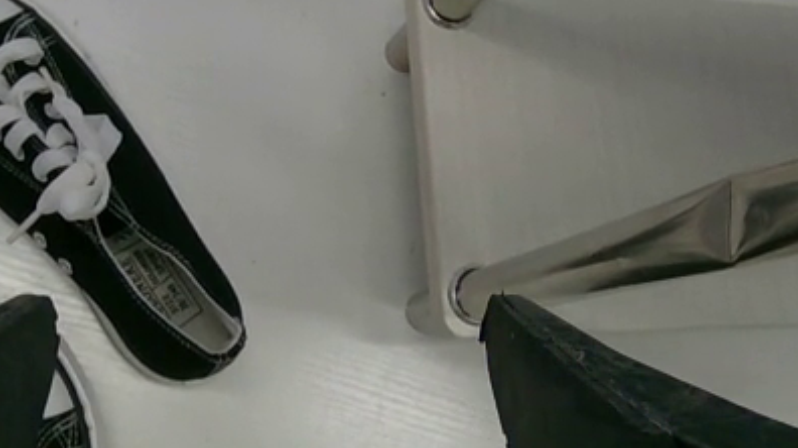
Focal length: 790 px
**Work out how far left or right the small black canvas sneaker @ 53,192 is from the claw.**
Measured sideways from the fingers, the position of the small black canvas sneaker @ 53,192 is 9.5cm left.

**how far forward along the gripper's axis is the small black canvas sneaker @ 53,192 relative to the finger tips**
The forward distance from the fingertips along the approach axis to the small black canvas sneaker @ 53,192 is 13.2cm.

